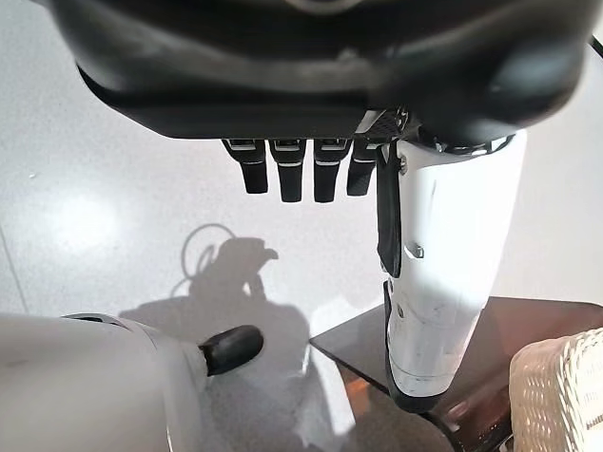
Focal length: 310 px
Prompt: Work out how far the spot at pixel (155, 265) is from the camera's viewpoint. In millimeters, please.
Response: approx. 569 millimetres

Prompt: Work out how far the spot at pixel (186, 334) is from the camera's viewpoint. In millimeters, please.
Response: approx. 553 millimetres

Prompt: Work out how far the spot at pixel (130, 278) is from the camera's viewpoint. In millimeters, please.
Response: approx. 554 millimetres

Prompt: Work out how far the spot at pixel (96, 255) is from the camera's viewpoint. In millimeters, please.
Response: approx. 550 millimetres

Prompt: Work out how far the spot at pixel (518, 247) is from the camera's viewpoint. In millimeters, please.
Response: approx. 727 millimetres

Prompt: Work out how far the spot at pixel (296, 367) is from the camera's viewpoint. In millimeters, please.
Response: approx. 582 millimetres

